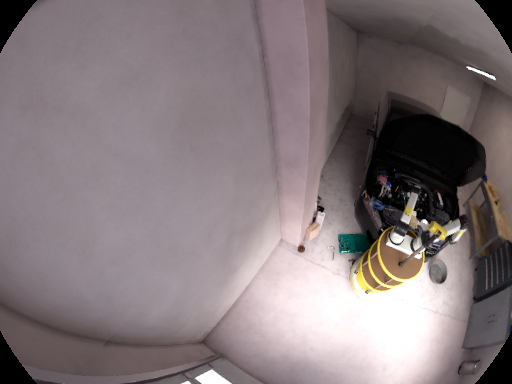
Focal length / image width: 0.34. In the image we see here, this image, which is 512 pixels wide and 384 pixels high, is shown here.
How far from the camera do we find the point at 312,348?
1.380 m

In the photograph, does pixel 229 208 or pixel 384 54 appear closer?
pixel 229 208

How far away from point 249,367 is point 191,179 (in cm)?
217.3

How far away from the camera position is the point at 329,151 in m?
3.335

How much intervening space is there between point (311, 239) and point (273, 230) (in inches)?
26.82

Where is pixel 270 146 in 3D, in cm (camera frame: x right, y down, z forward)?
(11.0, -34.5, 129.8)

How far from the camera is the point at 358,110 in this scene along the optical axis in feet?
15.433

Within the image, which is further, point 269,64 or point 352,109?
point 352,109

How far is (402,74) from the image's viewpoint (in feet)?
9.622

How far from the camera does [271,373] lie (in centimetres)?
122.9

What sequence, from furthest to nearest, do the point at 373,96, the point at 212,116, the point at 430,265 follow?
the point at 373,96 > the point at 430,265 > the point at 212,116

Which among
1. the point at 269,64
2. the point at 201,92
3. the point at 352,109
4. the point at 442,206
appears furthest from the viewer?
the point at 352,109

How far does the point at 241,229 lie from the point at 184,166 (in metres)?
0.798

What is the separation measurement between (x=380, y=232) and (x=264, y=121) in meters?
1.829

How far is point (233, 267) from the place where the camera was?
152.1 centimetres

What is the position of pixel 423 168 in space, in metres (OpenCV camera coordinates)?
(2.467, -0.346, 1.731)

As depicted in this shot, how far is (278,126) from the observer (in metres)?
1.171

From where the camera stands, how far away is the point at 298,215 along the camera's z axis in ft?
5.871

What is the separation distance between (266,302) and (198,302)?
1.003 m

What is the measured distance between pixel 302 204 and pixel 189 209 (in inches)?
43.26

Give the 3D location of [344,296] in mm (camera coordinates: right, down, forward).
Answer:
(1112, 1313, 1740)

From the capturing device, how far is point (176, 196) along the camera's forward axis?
0.753 m

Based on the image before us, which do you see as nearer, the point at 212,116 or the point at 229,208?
the point at 212,116
